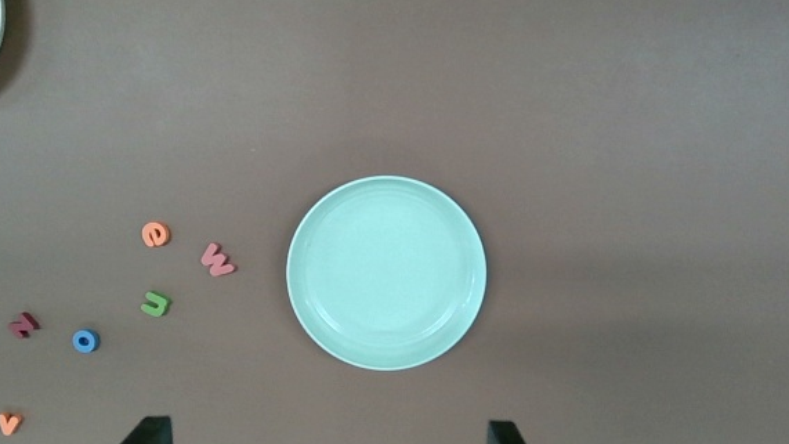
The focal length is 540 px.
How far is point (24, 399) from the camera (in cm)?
59.8
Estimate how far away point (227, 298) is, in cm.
56.9
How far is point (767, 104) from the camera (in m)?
0.515
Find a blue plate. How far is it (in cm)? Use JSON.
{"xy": [386, 263], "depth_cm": 55.0}
